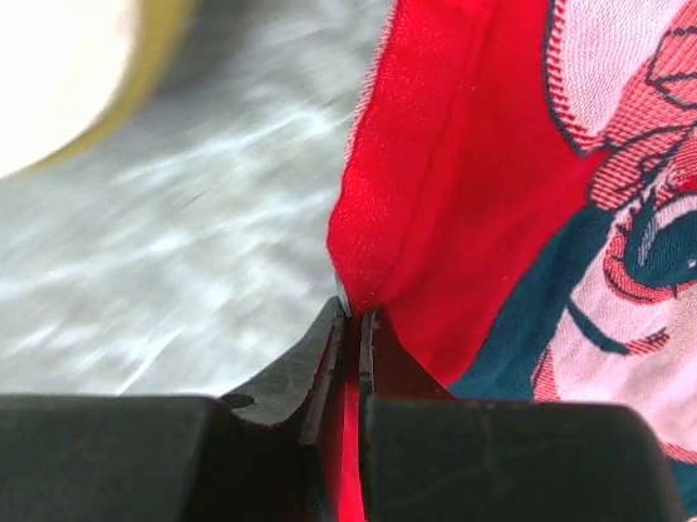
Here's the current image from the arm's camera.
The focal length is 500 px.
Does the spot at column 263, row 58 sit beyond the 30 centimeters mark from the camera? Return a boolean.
false
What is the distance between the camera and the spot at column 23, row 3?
8.4 centimeters
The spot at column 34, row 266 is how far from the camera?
20.5 centimeters
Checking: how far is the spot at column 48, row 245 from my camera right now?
19.8 centimeters
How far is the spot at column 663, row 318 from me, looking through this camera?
18.1 centimeters
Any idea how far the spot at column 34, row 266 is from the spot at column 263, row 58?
13.3 centimeters
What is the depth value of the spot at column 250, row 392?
8.1 centimeters
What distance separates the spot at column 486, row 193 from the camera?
15.7 centimeters
